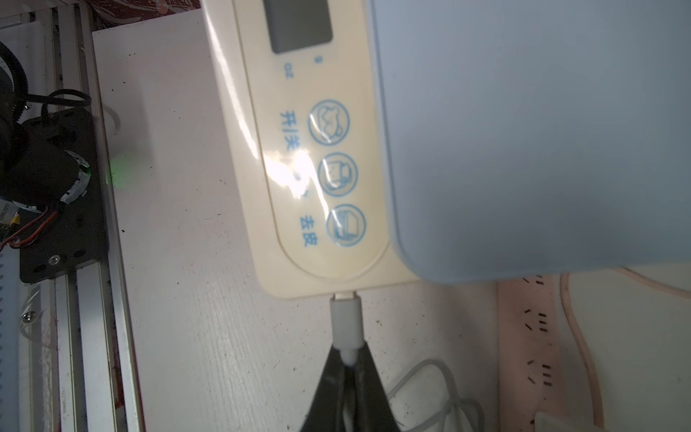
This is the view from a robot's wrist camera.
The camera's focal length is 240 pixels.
**What's the length of the vector from the surface at (369, 371) to the surface at (455, 86)? Give it in centimetres. Answer in JSON.**
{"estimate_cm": 8.2}

**the surface at (546, 369) vs the surface at (369, 371), which is further away
Answer in JSON.**
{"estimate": "surface at (546, 369)"}

**ok so the surface at (229, 293) and the surface at (455, 86), which one is further away from the camera in this shot
Answer in JSON.**
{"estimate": "surface at (229, 293)"}

